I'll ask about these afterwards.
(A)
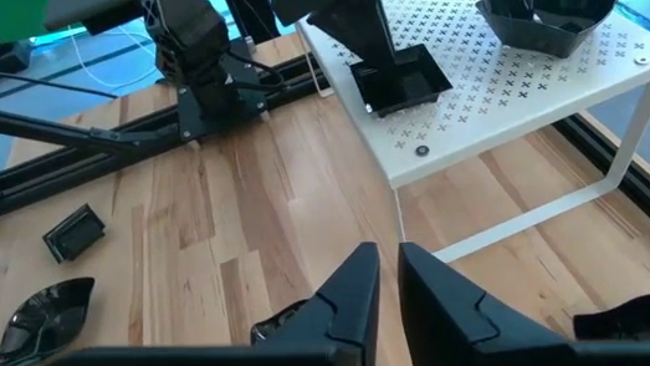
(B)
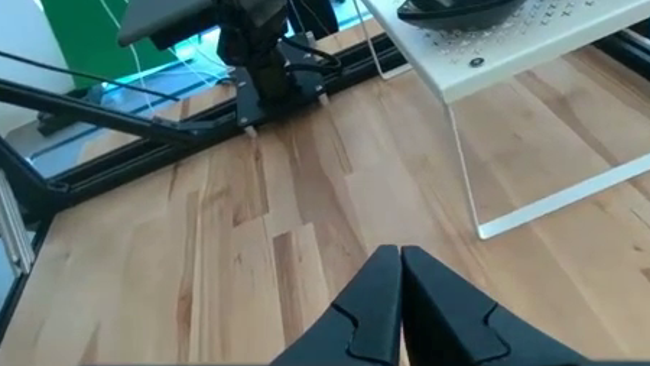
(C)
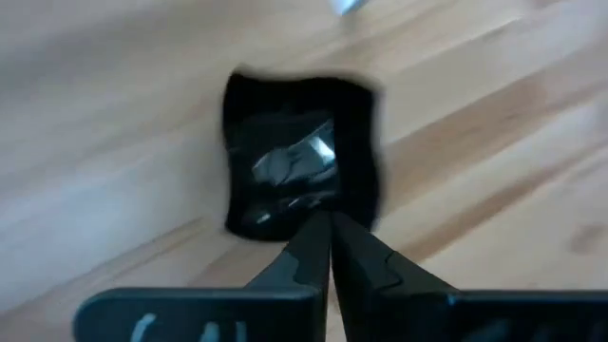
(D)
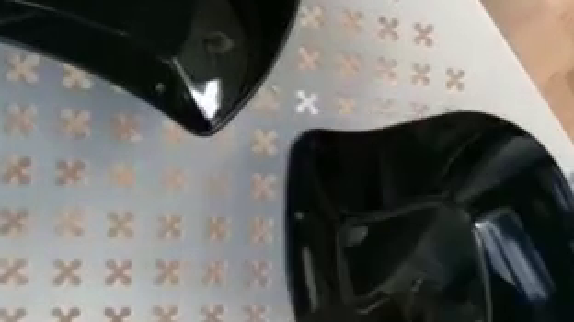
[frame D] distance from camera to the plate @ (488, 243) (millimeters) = 131
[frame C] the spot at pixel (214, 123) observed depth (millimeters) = 182
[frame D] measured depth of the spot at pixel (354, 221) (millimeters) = 129
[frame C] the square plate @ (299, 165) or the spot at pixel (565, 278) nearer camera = square plate @ (299, 165)
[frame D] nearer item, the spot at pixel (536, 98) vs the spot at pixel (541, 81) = spot at pixel (536, 98)
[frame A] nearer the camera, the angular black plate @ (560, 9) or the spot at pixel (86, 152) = angular black plate @ (560, 9)
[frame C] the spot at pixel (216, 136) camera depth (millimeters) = 183
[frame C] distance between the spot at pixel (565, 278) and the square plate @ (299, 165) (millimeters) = 259
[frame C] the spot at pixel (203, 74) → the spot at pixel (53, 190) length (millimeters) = 101
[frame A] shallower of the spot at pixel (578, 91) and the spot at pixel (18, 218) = spot at pixel (578, 91)
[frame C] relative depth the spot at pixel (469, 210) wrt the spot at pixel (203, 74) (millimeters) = 54
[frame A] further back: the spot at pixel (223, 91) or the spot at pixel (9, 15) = spot at pixel (9, 15)
